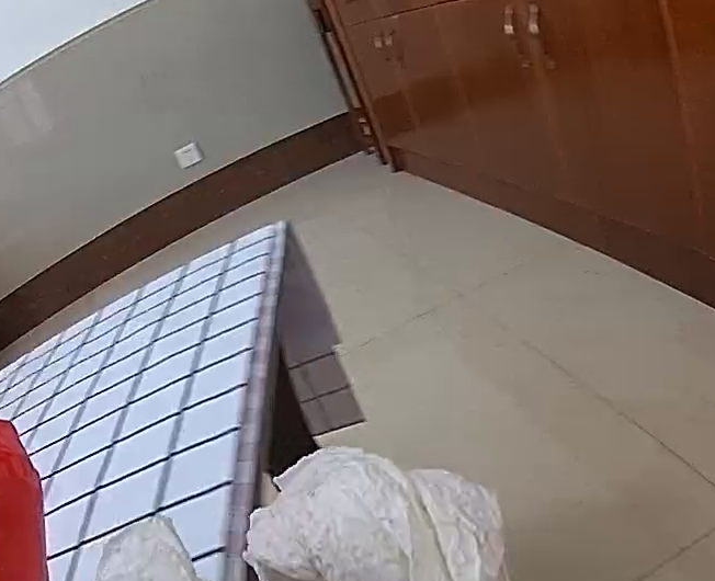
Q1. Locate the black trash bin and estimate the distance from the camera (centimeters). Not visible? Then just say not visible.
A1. not visible

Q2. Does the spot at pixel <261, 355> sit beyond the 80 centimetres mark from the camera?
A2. nope

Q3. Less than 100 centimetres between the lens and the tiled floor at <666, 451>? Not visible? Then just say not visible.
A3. yep

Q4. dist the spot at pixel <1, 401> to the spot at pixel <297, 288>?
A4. 27.9 centimetres

